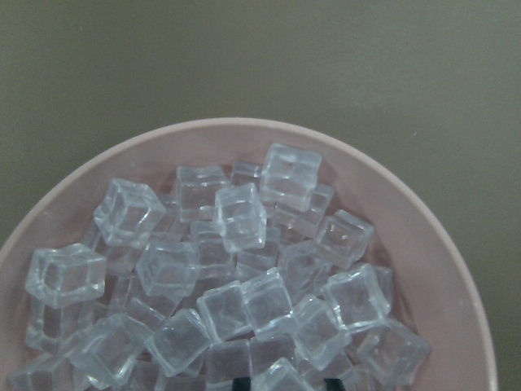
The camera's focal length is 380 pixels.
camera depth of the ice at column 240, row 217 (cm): 17.7
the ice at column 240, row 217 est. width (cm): 2.4
